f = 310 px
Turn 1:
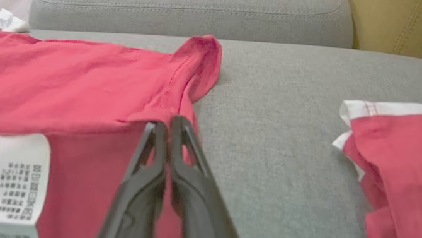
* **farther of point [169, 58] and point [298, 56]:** Point [298, 56]
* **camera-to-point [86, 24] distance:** 47 centimetres
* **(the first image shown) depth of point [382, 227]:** 17 centimetres
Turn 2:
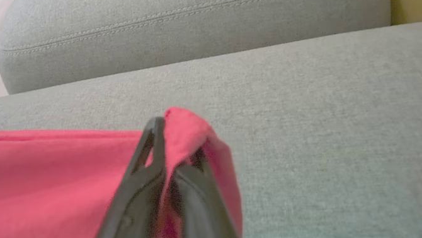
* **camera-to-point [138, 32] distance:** 37 centimetres
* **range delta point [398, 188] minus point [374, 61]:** -6 centimetres
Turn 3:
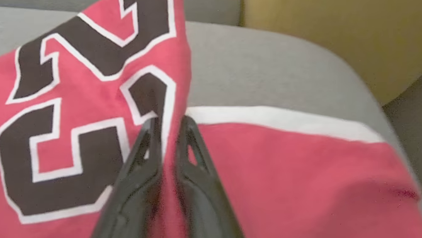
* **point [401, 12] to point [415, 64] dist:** 11 centimetres
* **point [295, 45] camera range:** 35 centimetres
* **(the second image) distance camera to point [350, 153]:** 18 centimetres
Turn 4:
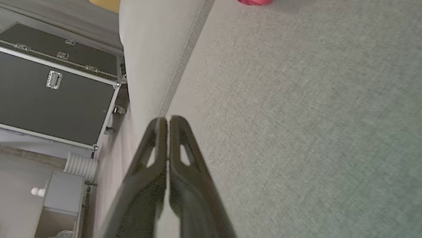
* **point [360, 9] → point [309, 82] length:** 5 centimetres
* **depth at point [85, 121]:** 272 centimetres
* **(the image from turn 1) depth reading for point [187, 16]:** 47 centimetres
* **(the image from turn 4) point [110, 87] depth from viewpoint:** 264 centimetres
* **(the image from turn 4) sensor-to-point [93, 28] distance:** 341 centimetres
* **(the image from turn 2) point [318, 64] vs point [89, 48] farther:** Point [89, 48]
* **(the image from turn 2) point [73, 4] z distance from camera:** 39 centimetres
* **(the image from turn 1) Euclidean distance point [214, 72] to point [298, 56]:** 11 centimetres
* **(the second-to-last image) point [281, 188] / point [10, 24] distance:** 28 centimetres
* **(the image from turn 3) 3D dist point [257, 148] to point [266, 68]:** 13 centimetres
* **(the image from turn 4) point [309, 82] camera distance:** 19 centimetres
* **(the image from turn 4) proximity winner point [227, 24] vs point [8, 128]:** Point [227, 24]
